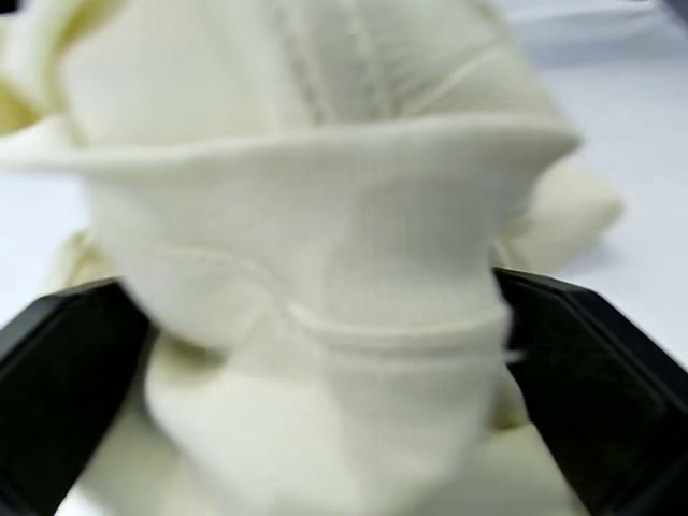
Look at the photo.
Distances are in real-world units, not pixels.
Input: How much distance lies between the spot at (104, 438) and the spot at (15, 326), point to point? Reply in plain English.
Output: Best guess: 3.1 cm.
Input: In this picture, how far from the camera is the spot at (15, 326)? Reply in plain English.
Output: Its depth is about 5.8 cm.
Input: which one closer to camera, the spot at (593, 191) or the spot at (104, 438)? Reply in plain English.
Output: The spot at (104, 438) sits closer.
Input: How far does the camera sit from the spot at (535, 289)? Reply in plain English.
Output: Its depth is about 6.7 cm.
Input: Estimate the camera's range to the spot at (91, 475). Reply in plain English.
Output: Depth: 7.5 cm.
